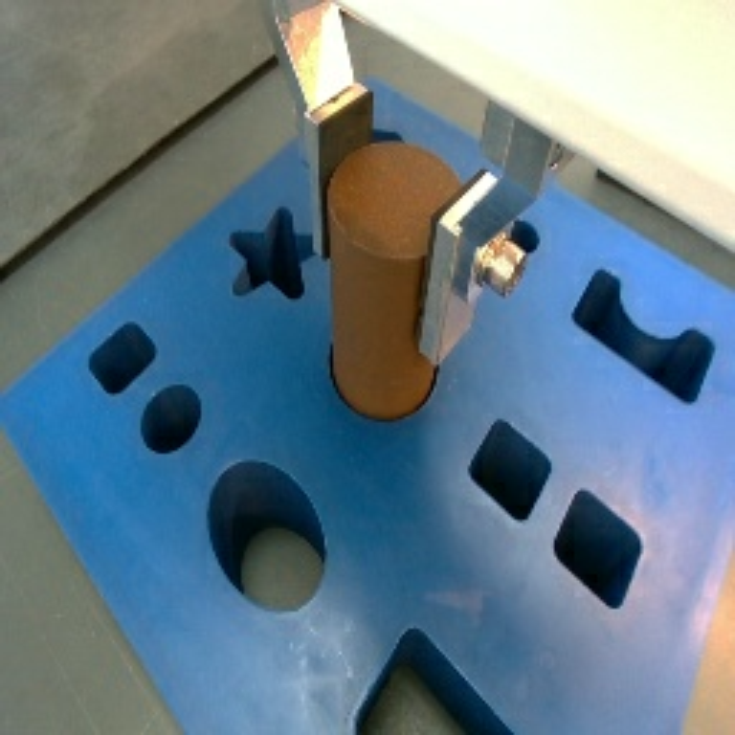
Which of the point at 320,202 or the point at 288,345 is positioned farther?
the point at 288,345

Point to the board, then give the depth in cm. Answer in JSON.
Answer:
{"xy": [173, 590], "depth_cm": 14.3}

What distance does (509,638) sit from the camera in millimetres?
135

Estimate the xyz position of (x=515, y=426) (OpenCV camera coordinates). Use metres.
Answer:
(0.058, 0.016, 0.167)

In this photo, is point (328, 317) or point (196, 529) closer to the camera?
point (196, 529)

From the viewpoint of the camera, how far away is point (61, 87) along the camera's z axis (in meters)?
0.285

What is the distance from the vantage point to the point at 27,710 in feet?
0.570

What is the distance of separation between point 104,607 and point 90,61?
260 millimetres

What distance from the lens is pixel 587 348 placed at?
7.14 inches

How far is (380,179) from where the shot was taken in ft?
0.461

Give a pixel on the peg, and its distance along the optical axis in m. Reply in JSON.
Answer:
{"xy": [383, 282], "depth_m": 0.132}

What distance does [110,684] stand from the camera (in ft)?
0.581

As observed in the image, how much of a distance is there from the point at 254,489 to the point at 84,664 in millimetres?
88

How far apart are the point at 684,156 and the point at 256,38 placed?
14.53 inches

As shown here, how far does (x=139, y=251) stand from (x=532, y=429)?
24.5 centimetres

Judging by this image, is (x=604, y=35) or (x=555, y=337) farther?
(x=555, y=337)

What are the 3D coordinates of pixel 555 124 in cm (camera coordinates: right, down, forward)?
(3.2, -3.0, 7.2)

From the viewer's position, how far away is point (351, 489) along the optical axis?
6.18 inches

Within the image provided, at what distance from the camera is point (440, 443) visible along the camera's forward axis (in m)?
0.164
